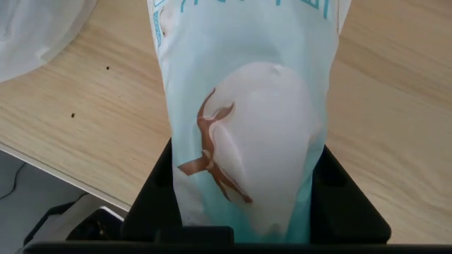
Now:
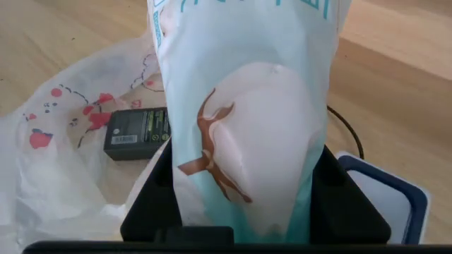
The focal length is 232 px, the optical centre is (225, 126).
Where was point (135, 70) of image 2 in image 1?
out of view
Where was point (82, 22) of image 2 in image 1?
out of view
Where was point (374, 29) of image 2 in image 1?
out of view
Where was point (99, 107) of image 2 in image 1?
out of view
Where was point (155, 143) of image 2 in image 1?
out of view
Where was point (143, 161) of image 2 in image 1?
out of view
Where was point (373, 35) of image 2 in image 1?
out of view
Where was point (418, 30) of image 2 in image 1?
out of view
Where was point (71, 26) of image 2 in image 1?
out of view
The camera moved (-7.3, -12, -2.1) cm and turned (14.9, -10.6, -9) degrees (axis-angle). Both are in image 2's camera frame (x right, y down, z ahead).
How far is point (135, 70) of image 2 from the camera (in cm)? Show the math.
In image 1: out of view, so can't triangulate
Depth ≈ 36.2 cm
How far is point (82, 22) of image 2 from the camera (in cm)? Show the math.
In image 1: out of view, so can't triangulate
Depth ≈ 48.5 cm
